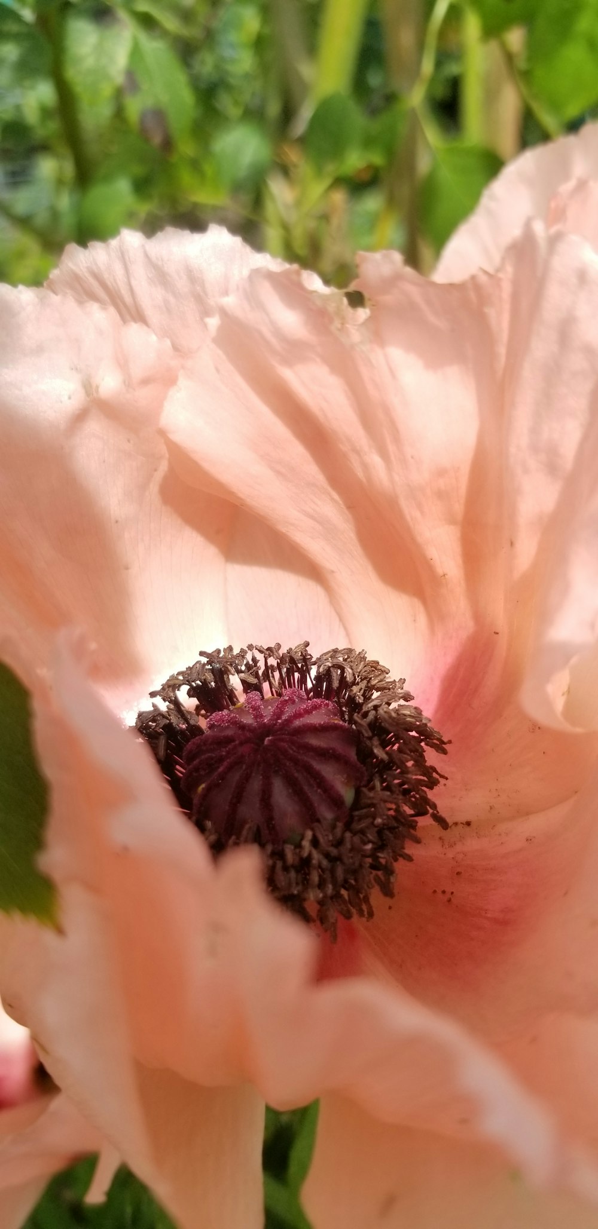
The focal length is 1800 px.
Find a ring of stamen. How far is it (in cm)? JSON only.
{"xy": [301, 767], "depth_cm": 27.2}
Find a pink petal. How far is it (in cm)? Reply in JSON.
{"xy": [339, 444], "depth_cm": 25.9}
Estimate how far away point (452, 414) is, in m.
0.247
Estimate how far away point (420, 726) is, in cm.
27.7
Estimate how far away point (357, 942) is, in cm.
26.0
